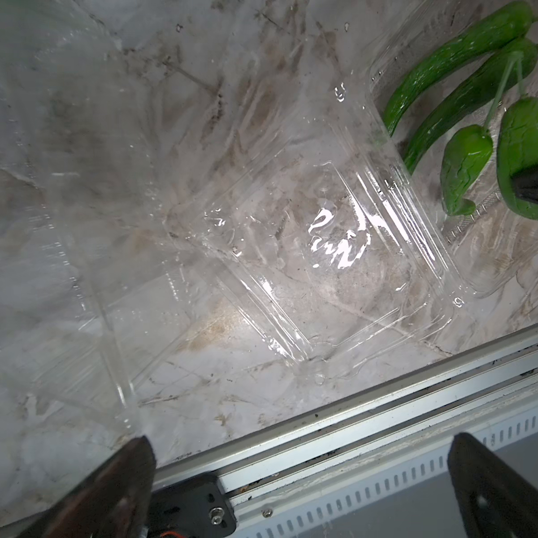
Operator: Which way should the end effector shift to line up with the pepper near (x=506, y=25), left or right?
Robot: right
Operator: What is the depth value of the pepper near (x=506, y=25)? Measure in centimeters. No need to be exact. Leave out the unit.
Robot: 18
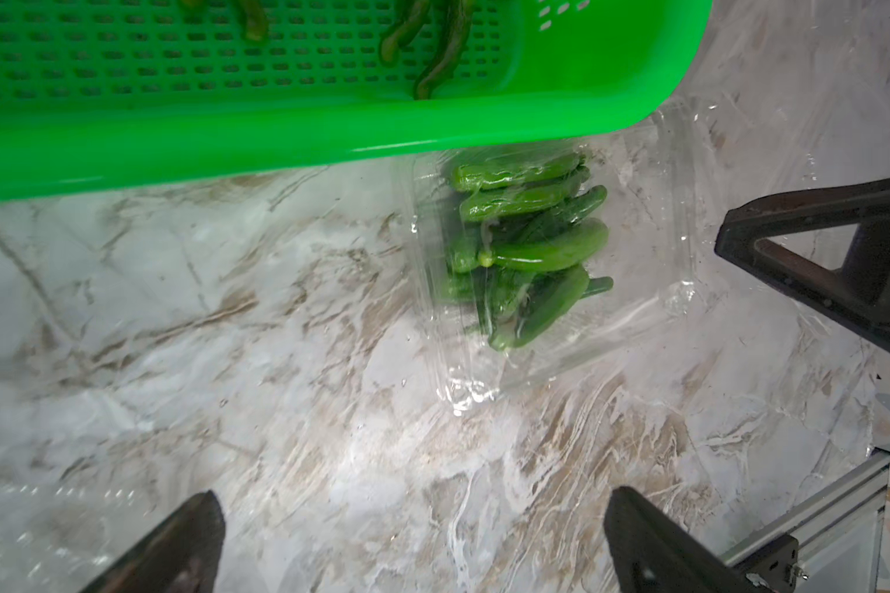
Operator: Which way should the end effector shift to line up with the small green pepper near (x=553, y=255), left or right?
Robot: right
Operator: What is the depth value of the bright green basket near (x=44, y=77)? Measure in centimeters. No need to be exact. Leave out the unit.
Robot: 17
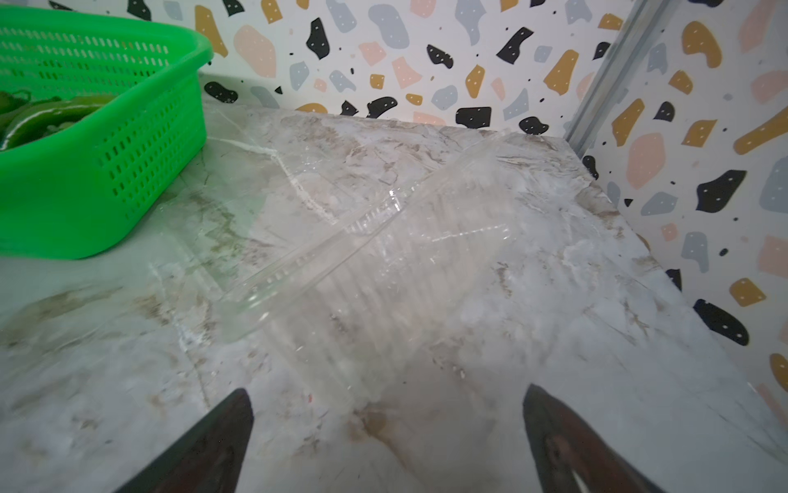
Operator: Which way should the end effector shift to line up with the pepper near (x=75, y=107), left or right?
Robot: left
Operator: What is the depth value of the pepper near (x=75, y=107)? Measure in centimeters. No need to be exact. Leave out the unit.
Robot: 26
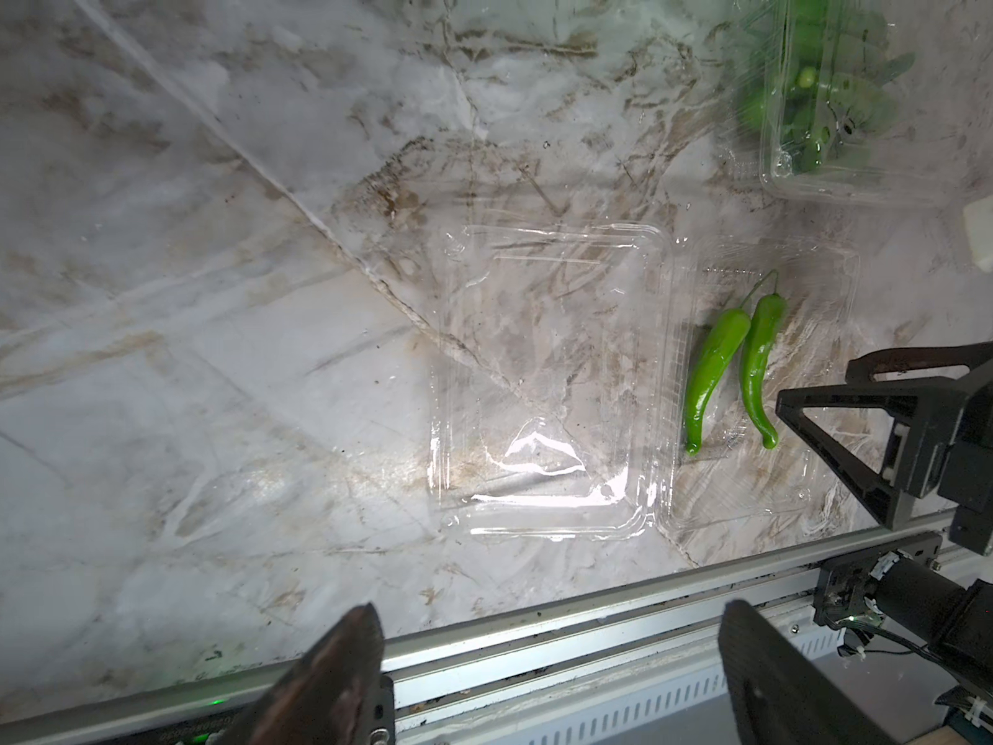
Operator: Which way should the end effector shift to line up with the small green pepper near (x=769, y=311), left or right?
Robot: right
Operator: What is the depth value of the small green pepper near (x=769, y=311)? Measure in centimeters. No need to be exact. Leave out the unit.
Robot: 30
